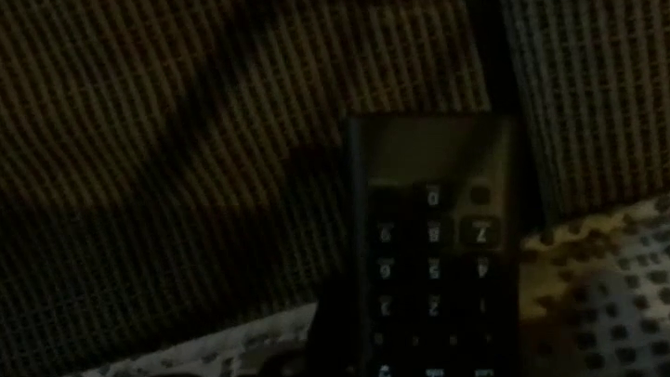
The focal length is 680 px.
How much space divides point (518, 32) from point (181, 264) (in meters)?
0.148

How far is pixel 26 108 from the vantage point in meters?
0.252

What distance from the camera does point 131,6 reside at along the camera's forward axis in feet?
0.780

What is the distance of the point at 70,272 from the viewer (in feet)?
0.891

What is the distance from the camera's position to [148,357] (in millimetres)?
250

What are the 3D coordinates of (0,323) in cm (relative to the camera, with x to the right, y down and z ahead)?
(-12.8, 5.3, 28.0)

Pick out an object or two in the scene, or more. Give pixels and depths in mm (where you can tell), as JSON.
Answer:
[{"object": "couch cloth", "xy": [97, 84], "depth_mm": 247}, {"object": "remote control", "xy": [431, 268]}, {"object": "speckled pillow", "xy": [654, 300], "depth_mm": 183}]

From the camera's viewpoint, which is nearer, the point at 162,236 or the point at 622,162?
the point at 622,162

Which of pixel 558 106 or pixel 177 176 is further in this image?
pixel 177 176

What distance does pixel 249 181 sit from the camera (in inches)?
9.95

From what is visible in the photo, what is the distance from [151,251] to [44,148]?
5.1 centimetres

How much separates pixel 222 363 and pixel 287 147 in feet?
0.254

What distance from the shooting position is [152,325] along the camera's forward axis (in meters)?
0.269

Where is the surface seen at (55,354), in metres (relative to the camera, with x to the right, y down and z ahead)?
(-0.108, 0.065, 0.278)

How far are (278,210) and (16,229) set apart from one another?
9.8 centimetres

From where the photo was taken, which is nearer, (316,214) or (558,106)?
(558,106)

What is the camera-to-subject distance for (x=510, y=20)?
0.721 feet

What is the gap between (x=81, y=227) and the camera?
0.266m
